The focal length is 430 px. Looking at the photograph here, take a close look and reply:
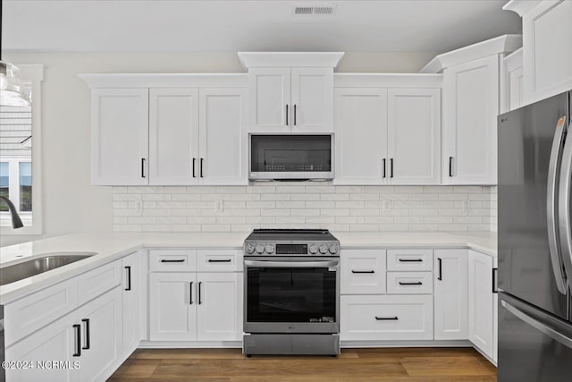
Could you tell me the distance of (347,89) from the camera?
3.62 meters

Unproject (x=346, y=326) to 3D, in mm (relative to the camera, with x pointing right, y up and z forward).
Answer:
(461, -1032, 3262)

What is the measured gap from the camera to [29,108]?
3967 millimetres

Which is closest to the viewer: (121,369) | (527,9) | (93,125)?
(527,9)

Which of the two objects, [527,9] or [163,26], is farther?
[163,26]

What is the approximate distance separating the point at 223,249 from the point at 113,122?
4.84 feet

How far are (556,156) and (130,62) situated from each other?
3.57 metres

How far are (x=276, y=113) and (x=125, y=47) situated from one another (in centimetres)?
155

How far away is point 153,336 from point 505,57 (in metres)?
3.40

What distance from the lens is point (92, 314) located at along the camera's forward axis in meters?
2.36

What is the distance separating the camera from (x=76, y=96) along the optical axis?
3.96m

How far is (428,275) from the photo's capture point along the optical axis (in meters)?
3.27

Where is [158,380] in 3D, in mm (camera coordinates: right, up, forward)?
(-847, -1260, 2838)

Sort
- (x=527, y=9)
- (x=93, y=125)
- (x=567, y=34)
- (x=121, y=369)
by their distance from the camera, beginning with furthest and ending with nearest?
1. (x=93, y=125)
2. (x=121, y=369)
3. (x=527, y=9)
4. (x=567, y=34)

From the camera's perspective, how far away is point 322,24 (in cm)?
332

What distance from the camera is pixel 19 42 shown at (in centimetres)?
370

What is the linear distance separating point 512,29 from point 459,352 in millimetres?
2574

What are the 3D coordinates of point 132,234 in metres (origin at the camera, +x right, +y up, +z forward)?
(-1.35, -0.39, 3.76)

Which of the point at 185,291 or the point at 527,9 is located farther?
the point at 185,291

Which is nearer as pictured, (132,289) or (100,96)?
(132,289)

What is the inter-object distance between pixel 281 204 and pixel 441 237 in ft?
4.64

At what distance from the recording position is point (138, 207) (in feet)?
13.0

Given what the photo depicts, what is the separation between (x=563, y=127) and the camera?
64.2 inches
